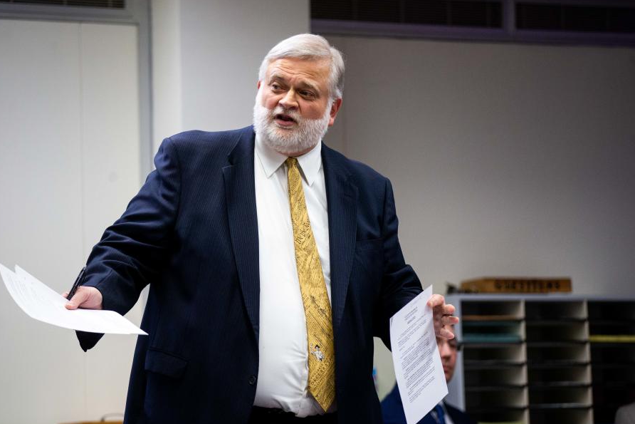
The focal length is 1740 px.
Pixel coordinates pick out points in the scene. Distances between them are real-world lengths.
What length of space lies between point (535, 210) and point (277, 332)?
23.5 ft

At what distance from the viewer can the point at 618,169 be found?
35.6ft

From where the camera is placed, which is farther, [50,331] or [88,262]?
[50,331]

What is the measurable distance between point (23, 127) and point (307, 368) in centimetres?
534

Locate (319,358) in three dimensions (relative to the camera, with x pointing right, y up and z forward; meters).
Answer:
(0.00, -0.30, 3.61)

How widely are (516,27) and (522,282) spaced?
1760mm

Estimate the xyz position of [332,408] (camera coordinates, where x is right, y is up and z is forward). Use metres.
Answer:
(0.03, -0.41, 3.66)

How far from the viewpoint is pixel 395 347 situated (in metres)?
3.85

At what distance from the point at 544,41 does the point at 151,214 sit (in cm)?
743

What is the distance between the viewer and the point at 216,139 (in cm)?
393

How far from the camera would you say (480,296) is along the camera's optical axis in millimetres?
9378

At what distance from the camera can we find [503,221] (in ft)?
34.5

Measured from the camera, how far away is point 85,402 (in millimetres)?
8549

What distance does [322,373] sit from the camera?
358 cm

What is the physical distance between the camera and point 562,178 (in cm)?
1069

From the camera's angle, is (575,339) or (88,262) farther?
(575,339)

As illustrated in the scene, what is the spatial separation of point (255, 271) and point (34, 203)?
5228 millimetres

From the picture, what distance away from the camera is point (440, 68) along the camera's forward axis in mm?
10442

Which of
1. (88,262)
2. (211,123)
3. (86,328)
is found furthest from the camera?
(211,123)

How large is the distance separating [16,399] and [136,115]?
1564 mm

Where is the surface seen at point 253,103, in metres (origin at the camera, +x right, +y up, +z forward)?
(-0.30, 0.50, 8.05)

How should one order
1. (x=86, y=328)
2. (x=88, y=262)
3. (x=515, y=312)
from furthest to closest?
(x=515, y=312)
(x=88, y=262)
(x=86, y=328)

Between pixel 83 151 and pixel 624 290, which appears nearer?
pixel 83 151
